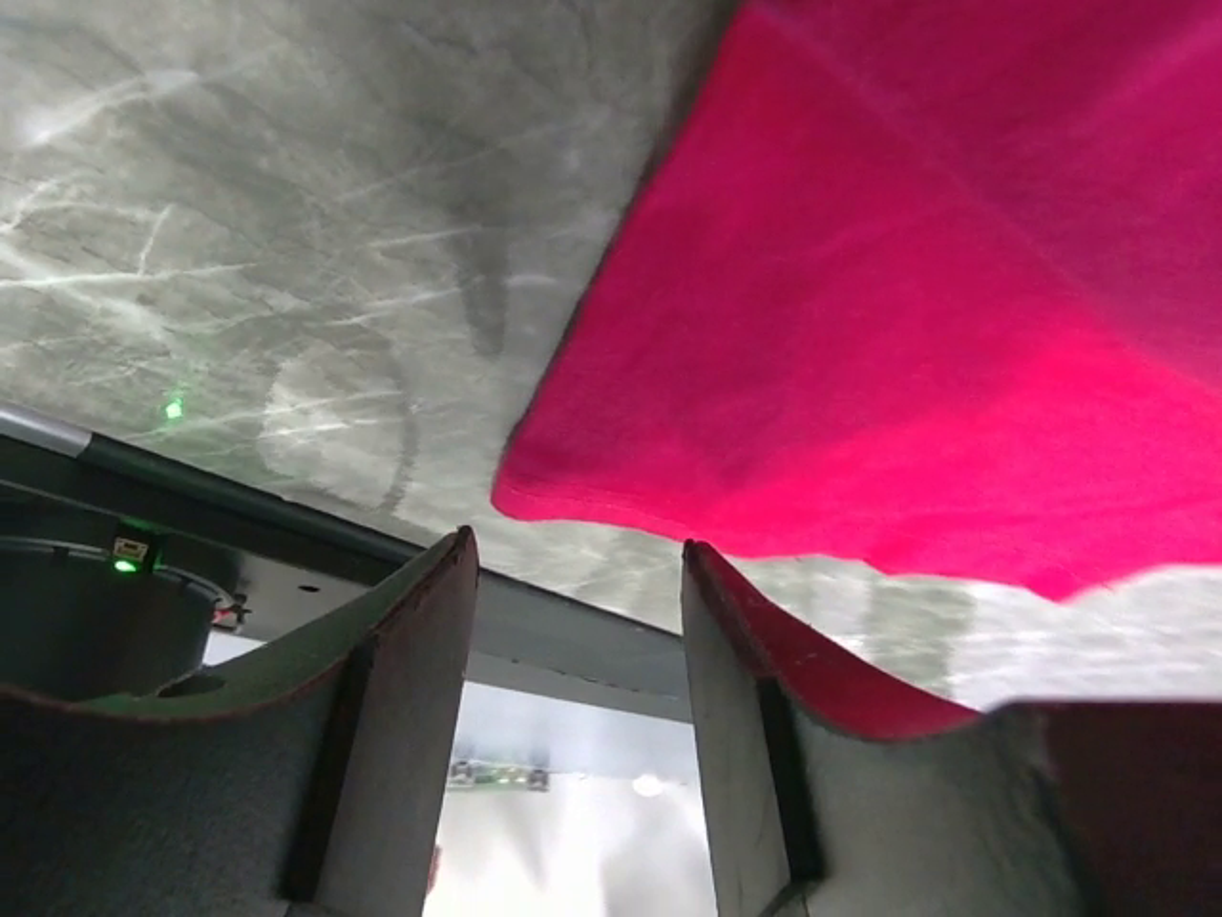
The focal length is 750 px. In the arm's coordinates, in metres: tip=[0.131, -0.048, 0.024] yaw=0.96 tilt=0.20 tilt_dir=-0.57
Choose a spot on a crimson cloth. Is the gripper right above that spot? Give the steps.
Crimson cloth: at (898, 325)
Where the gripper would land: (581, 450)
Error right in the picture ≈ 0.052 m
Error up in the picture ≈ 0.045 m
Picture right, in the arm's axes = (cos(yaw), sin(yaw)) = (cos(0.96), sin(0.96)) = (0.574, 0.819)
Picture up, in the arm's axes = (-sin(yaw), cos(yaw)) = (-0.819, 0.574)
Move = error right × picture right + error up × picture up = 0.052 × (0.574, 0.819) + 0.045 × (-0.819, 0.574) = (-0.007, 0.068) m
Goal = tip + move = (0.131, -0.048) + (-0.007, 0.068) = (0.124, 0.020) m
Length of the move = √((-0.007)² + 0.068²) = 0.068 m
Lined up (within 0.02 m)? 0.068 ≥ 0.02, so no
